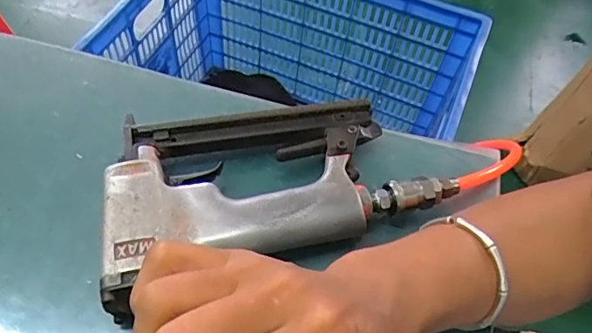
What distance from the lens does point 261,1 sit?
3.846 ft

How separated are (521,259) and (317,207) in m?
0.118

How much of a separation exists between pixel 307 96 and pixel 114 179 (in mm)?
1114

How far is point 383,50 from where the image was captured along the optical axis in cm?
115.0

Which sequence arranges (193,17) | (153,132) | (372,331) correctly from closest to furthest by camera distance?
(372,331) < (153,132) < (193,17)

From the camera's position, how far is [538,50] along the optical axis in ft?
5.400

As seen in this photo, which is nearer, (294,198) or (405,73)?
(294,198)

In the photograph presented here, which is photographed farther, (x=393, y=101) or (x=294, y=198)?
(x=393, y=101)

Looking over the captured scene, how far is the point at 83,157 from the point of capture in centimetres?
34.8

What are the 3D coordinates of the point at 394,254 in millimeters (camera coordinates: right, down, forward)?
(50, 45, 248)

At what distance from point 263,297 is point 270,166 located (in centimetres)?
20.2

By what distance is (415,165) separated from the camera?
0.372 meters

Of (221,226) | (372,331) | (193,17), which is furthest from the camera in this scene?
(193,17)

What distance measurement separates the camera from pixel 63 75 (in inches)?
15.36

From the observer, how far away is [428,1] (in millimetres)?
997

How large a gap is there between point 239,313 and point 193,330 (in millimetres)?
16

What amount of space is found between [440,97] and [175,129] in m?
0.955

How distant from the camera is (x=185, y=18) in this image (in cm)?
118.8

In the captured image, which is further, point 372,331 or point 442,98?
point 442,98

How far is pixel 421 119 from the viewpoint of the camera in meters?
1.253

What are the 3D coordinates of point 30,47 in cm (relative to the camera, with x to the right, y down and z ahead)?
(-22.4, -10.1, 40.6)

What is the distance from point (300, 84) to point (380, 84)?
0.237 meters

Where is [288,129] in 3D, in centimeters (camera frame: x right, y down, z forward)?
(-0.6, -2.7, 34.8)
